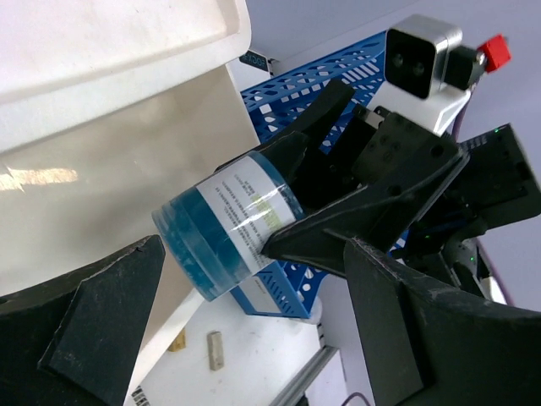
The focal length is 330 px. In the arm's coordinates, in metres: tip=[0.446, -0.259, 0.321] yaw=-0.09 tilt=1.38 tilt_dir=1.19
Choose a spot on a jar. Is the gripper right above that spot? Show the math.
Jar: pixel (228, 224)
Going straight down, the gripper lands at: (194, 252)
Gap right in the image ≈ 0.007 m
Gap up in the image ≈ 0.014 m
Image right, in the arm's axes = (cos(yaw), sin(yaw)) = (cos(-0.09), sin(-0.09)) = (0.996, -0.090)
Image up, in the arm's axes = (-sin(yaw), cos(yaw)) = (0.090, 0.996)
Move = gap right · image right + gap up · image up = 0.007 · (0.996, -0.090) + 0.014 · (0.090, 0.996) = (0.008, 0.013) m
Goal = tip + move = (0.446, -0.259) + (0.008, 0.013) = (0.454, -0.246) m
Distance to move = √(0.008² + 0.013²) = 0.015 m
Lined up (within 0.02 m)? 0.015 < 0.02, so yes
